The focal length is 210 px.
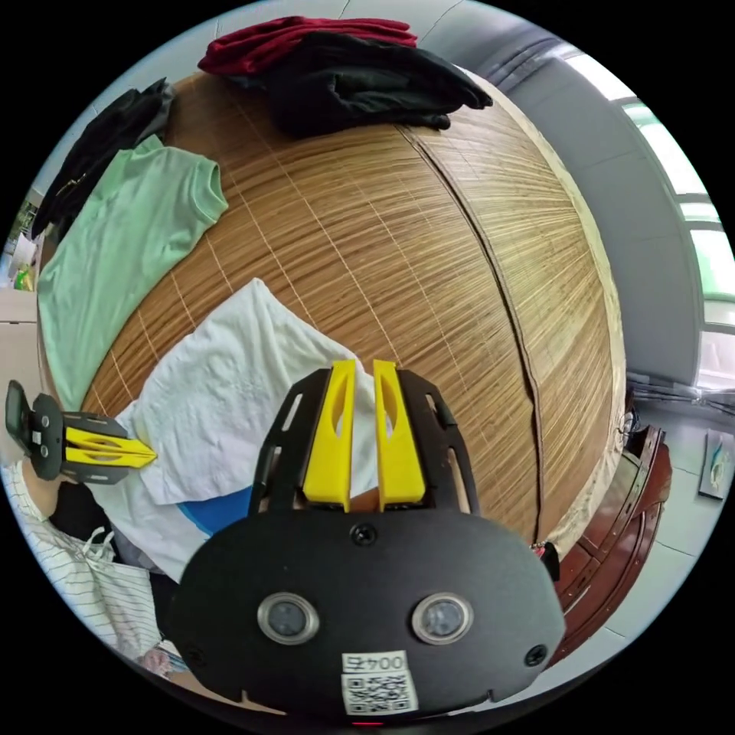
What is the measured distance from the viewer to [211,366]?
0.20 m

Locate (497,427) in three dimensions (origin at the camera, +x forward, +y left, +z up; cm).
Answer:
(33.7, -24.3, -10.0)

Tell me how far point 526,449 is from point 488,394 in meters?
0.21

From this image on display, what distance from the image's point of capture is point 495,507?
14.86 inches

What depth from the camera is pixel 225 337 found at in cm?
19.7

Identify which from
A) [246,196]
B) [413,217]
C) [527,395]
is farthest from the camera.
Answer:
[527,395]

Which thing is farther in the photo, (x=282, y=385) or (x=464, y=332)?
(x=464, y=332)

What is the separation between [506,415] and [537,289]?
10.54 inches

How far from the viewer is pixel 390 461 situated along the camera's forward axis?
6.8 cm

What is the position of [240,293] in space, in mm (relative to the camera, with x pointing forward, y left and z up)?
(196, 130, 83)

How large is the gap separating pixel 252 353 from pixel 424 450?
0.20 meters

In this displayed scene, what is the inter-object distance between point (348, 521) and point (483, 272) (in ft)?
1.23

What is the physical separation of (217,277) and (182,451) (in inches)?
8.31

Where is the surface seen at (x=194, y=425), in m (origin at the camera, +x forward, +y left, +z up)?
(0.199, 0.196, -0.062)

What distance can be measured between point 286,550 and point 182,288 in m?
0.29

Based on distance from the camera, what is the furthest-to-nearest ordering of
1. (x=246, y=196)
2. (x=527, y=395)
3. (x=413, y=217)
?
1. (x=527, y=395)
2. (x=413, y=217)
3. (x=246, y=196)

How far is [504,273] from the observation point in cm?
30.8

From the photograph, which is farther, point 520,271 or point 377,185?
point 520,271

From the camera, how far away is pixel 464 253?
0.926 ft

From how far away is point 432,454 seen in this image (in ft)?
0.23

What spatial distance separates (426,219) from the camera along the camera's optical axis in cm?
26.1

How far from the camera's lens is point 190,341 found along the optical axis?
186mm
